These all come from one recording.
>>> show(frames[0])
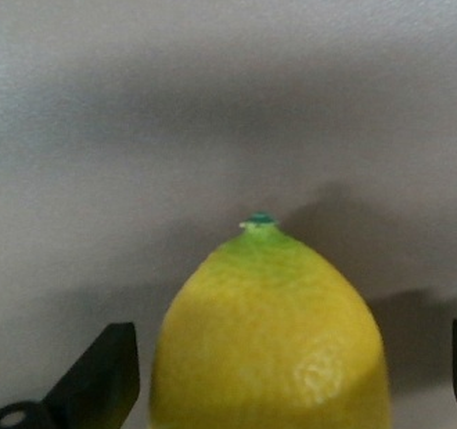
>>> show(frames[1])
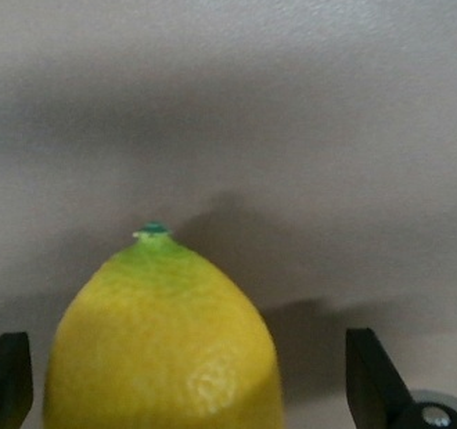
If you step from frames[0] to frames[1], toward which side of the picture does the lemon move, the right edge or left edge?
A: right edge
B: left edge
B: left edge
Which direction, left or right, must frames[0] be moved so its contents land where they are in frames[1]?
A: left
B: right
A: left
